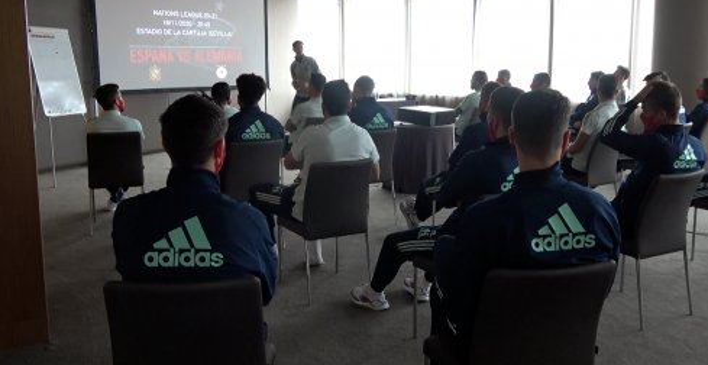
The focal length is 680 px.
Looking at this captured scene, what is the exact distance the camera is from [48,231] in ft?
17.9

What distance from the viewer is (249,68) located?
434 inches

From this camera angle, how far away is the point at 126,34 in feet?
30.3

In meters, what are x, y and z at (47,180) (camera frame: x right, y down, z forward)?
(-3.49, -0.03, 7.83)

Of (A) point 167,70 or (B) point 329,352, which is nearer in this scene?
(B) point 329,352

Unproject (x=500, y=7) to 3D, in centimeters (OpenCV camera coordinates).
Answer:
(239, -285, 1095)

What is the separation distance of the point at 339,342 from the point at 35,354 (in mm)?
1409

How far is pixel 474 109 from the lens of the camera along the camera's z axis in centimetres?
661

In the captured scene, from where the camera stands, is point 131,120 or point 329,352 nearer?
point 329,352

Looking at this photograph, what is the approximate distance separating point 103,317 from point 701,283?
11.5 ft

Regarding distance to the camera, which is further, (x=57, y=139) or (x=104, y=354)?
(x=57, y=139)

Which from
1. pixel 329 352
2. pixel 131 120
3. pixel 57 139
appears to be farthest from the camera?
pixel 57 139

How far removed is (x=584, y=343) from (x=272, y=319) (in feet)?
6.69

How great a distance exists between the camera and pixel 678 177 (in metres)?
3.13

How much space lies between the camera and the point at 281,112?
12.9 meters

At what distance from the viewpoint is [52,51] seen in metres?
8.21

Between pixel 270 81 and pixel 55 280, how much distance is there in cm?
850

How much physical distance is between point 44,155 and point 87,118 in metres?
0.90

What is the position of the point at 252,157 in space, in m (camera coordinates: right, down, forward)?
(-0.66, -0.17, 4.41)

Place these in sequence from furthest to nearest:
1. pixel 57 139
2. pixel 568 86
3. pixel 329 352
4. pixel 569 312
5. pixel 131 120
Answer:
pixel 568 86, pixel 57 139, pixel 131 120, pixel 329 352, pixel 569 312

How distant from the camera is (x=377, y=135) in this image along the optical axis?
527 cm

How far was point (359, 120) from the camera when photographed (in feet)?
17.9

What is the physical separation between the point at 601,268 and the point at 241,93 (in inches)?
130
